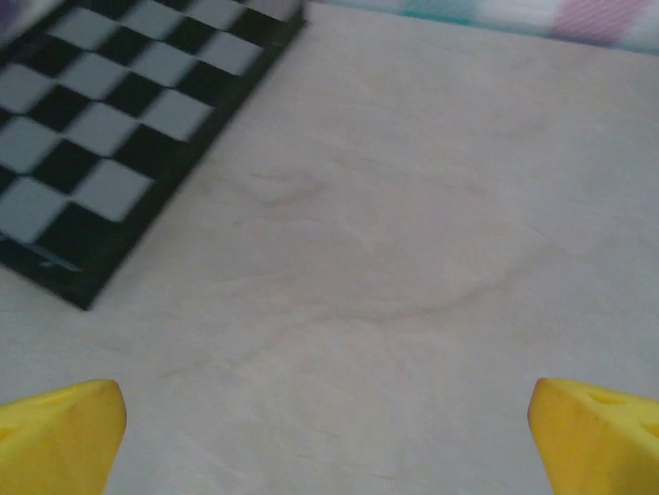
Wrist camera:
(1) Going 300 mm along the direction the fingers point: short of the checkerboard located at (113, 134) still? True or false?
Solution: false
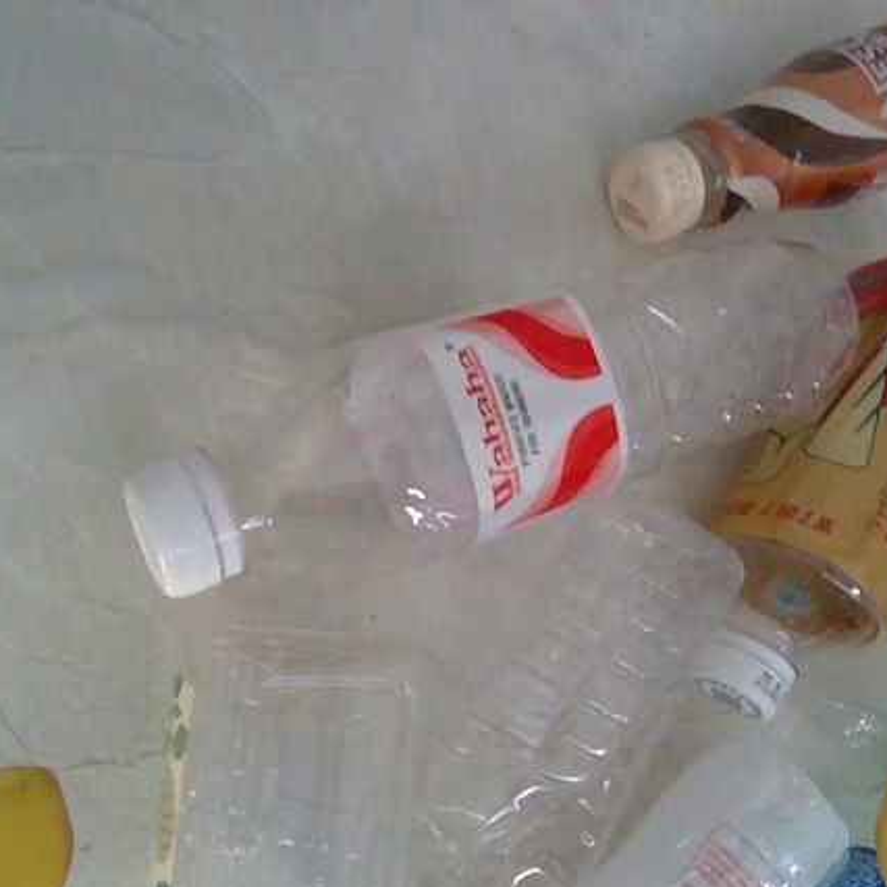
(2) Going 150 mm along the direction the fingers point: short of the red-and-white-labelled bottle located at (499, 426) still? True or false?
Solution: false
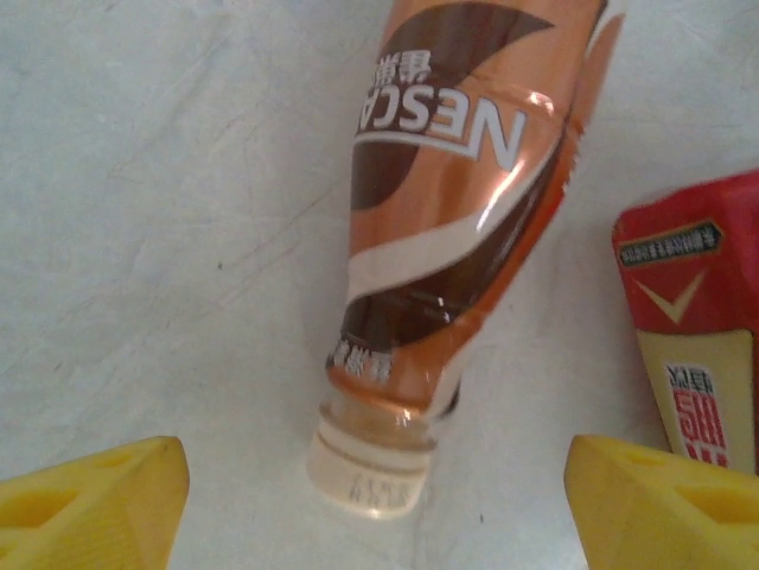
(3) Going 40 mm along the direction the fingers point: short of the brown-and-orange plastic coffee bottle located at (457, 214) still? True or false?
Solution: false
